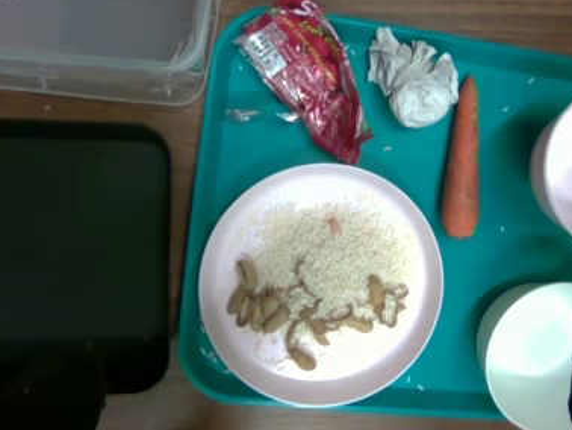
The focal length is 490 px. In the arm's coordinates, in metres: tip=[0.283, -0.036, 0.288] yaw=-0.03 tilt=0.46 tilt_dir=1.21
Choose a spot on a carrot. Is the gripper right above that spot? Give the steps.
Carrot: at (460, 200)
Spot straight below the gripper: (276, 231)
Offset right in the image ≈ 0.140 m
Offset up in the image ≈ 0.026 m
Image right, in the arm's axes = (cos(yaw), sin(yaw)) = (cos(-0.03), sin(-0.03)) = (1.000, -0.030)
Image up, in the arm's axes = (-sin(yaw), cos(yaw)) = (0.030, 1.000)
Move = offset right × image right + offset up × image up = 0.140 × (1.000, -0.030) + 0.026 × (0.030, 1.000) = (0.141, 0.022) m
Target = tip + move = (0.283, -0.036) + (0.141, 0.022) = (0.424, -0.014) m
Length of the move = √(0.141² + 0.022²) = 0.143 m
Lined up (within 0.02 m)? 0.143 ≥ 0.02, so no
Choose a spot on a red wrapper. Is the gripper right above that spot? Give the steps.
Red wrapper: at (288, 41)
Spot straight below the gripper: (276, 231)
Offset right in the image ≈ 0.007 m
Offset up in the image ≈ 0.143 m
Image right, in the arm's axes = (cos(yaw), sin(yaw)) = (cos(-0.03), sin(-0.03)) = (1.000, -0.030)
Image up, in the arm's axes = (-sin(yaw), cos(yaw)) = (0.030, 1.000)
Move = offset right × image right + offset up × image up = 0.007 × (1.000, -0.030) + 0.143 × (0.030, 1.000) = (0.011, 0.143) m
Target = tip + move = (0.283, -0.036) + (0.011, 0.143) = (0.294, 0.107) m
Length of the move = √(0.011² + 0.143²) = 0.143 m
Lined up (within 0.02 m)? 0.143 ≥ 0.02, so no
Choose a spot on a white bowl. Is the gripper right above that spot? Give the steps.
White bowl: at (554, 321)
Spot straight below the gripper: (276, 231)
Offset right in the image ≈ 0.224 m
Offset up in the image ≈ -0.072 m
Image right, in the arm's axes = (cos(yaw), sin(yaw)) = (cos(-0.03), sin(-0.03)) = (1.000, -0.030)
Image up, in the arm's axes = (-sin(yaw), cos(yaw)) = (0.030, 1.000)
Move = offset right × image right + offset up × image up = 0.224 × (1.000, -0.030) + (-0.072) × (0.030, 1.000) = (0.222, -0.079) m
Target = tip + move = (0.283, -0.036) + (0.222, -0.079) = (0.505, -0.115) m
Length of the move = √(0.222² + (-0.079)²) = 0.236 m
Lined up (within 0.02 m)? 0.236 ≥ 0.02, so no
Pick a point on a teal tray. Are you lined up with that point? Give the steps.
Teal tray: at (521, 252)
Spot straight below the gripper: (276, 231)
Offset right in the image ≈ 0.206 m
Offset up in the image ≈ -0.018 m
Image right, in the arm's axes = (cos(yaw), sin(yaw)) = (cos(-0.03), sin(-0.03)) = (1.000, -0.030)
Image up, in the arm's axes = (-sin(yaw), cos(yaw)) = (0.030, 1.000)
Move = offset right × image right + offset up × image up = 0.206 × (1.000, -0.030) + (-0.018) × (0.030, 1.000) = (0.205, -0.024) m
Target = tip + move = (0.283, -0.036) + (0.205, -0.024) = (0.488, -0.060) m
Length of the move = √(0.205² + (-0.024)²) = 0.206 m
Lined up (within 0.02 m)? 0.206 ≥ 0.02, so no
